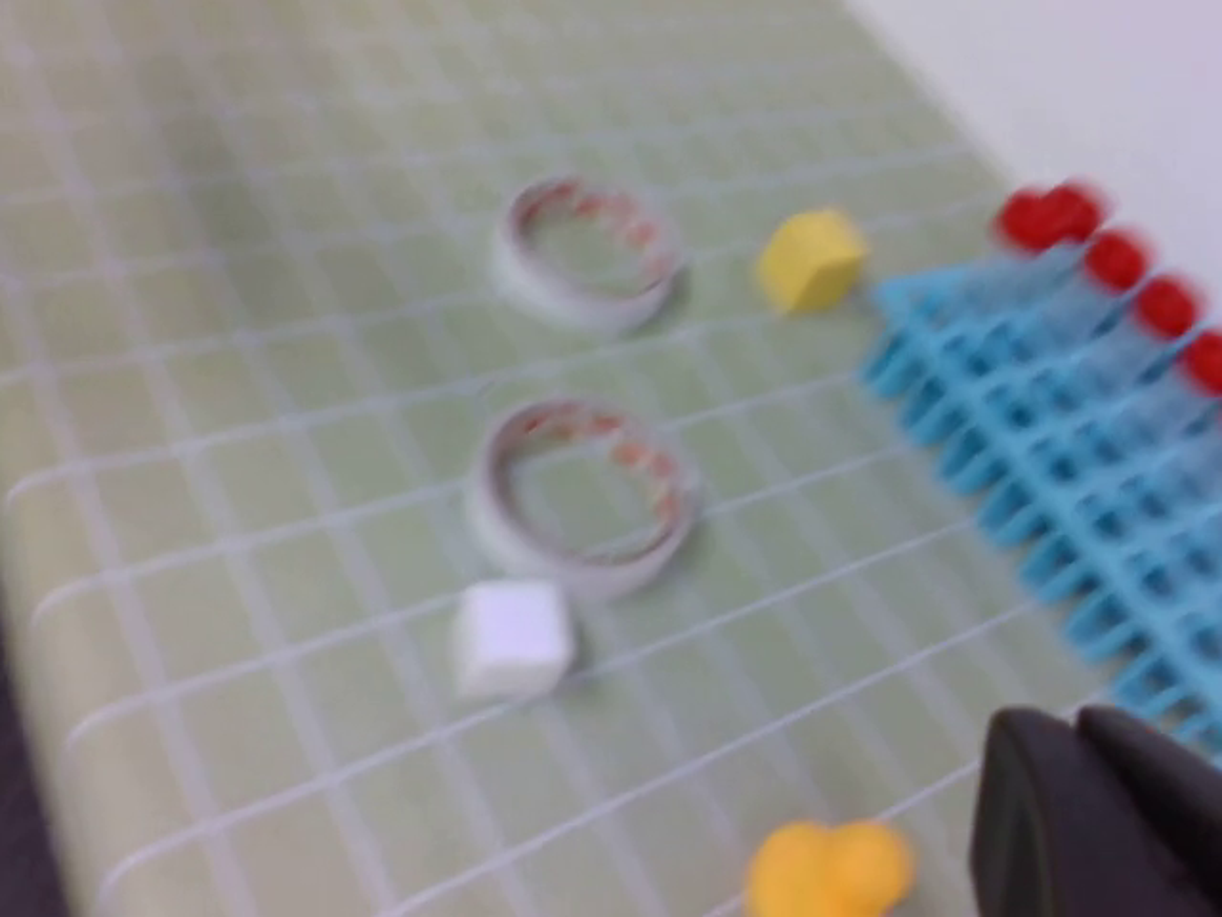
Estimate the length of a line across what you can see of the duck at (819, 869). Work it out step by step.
Actual span ≈ 5.5 cm
Edges: (749, 869), (913, 869)
Span in pixels = 913 - 749 = 164 px
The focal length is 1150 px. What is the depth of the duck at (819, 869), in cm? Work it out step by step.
Depth = focal length × actual span / span in pixels = 1150 × 5.5 / 164 = 38.6 cm
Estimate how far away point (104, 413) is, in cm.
44.8
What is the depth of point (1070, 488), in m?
0.521
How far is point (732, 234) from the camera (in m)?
0.638
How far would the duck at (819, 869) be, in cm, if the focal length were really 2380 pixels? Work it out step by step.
Depth = focal length × actual span / span in pixels = 2380 × 5.5 / 164 = 79.8 cm
